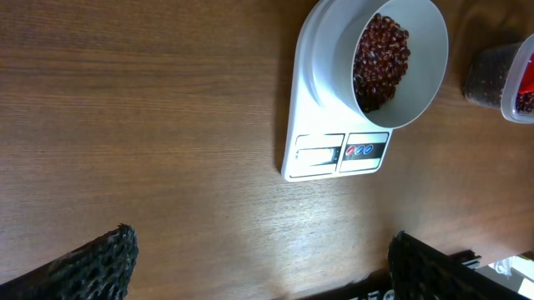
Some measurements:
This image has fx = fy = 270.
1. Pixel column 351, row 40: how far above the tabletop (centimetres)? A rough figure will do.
roughly 7 cm
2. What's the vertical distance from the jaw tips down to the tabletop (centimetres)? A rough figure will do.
roughly 20 cm
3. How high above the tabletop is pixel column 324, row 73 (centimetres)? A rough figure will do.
roughly 4 cm
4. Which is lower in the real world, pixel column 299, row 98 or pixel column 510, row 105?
pixel column 299, row 98
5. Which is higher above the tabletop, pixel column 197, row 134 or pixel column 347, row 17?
pixel column 347, row 17
